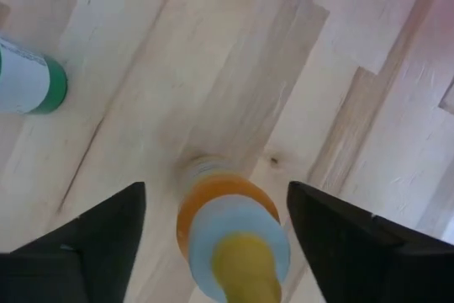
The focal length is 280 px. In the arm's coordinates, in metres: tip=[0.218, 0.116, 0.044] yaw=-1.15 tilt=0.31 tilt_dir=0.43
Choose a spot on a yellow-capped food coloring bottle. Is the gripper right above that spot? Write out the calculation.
Yellow-capped food coloring bottle: pixel (229, 240)
Going straight down, the gripper lands at: (222, 197)
Gap right in the image ≈ -0.002 m
Gap up in the image ≈ -0.001 m
Image right, in the arm's axes = (cos(yaw), sin(yaw)) = (cos(-1.15), sin(-1.15)) = (0.408, -0.913)
Image up, in the arm's axes = (-sin(yaw), cos(yaw)) = (0.913, 0.408)
Move = gap right × image right + gap up × image up = -0.002 × (0.408, -0.913) + (-0.001) × (0.913, 0.408) = (-0.002, 0.001) m
Goal = tip + move = (0.218, 0.116) + (-0.002, 0.001) = (0.216, 0.117) m
Distance to move = √((-0.002)² + 0.001²) = 0.002 m
Lined up (within 0.02 m)? 0.002 < 0.02, so yes
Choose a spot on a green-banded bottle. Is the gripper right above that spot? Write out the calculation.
Green-banded bottle: pixel (2, 75)
Going straight down, the gripper lands at: (222, 197)
Gap right in the image ≈ -0.081 m
Gap up in the image ≈ 0.046 m
Image right, in the arm's axes = (cos(yaw), sin(yaw)) = (cos(-1.15), sin(-1.15)) = (0.408, -0.913)
Image up, in the arm's axes = (-sin(yaw), cos(yaw)) = (0.913, 0.408)
Move = gap right × image right + gap up × image up = -0.081 × (0.408, -0.913) + 0.046 × (0.913, 0.408) = (0.009, 0.093) m
Goal = tip + move = (0.218, 0.116) + (0.009, 0.093) = (0.227, 0.209) m
Distance to move = √(0.009² + 0.093²) = 0.093 m
Lined up (within 0.02 m)? 0.093 ≥ 0.02, so no
